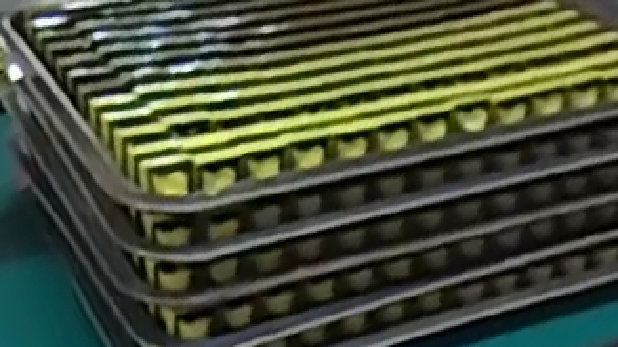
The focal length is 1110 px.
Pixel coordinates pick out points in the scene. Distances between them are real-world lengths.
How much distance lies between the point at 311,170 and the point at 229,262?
0.205 ft

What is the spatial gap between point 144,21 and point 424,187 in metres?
0.22

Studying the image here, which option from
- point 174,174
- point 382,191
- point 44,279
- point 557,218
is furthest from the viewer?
point 44,279

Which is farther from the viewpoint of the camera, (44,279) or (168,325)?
(44,279)

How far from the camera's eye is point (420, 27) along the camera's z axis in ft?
2.33

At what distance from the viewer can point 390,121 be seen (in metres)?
0.58

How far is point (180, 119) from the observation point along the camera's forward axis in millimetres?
576

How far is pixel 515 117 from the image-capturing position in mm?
617

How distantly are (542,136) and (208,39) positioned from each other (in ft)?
0.68

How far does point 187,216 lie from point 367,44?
20.7cm

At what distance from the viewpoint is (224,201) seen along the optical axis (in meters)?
0.54

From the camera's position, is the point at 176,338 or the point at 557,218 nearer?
the point at 176,338

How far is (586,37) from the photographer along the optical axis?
2.235 feet

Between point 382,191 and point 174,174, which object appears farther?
point 382,191

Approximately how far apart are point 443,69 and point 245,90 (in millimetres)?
120

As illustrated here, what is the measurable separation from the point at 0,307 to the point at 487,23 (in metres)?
0.36

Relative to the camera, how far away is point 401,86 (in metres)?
0.62

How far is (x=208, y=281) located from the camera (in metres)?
0.55

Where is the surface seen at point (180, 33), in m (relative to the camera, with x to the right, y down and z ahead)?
(-0.080, -0.087, 0.685)

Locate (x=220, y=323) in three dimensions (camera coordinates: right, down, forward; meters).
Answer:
(-0.046, 0.077, 0.565)

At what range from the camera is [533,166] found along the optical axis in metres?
0.63

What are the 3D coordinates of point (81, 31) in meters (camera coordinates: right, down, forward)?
(-0.139, -0.087, 0.674)

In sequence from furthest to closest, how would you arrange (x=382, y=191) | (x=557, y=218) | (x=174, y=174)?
(x=557, y=218)
(x=382, y=191)
(x=174, y=174)
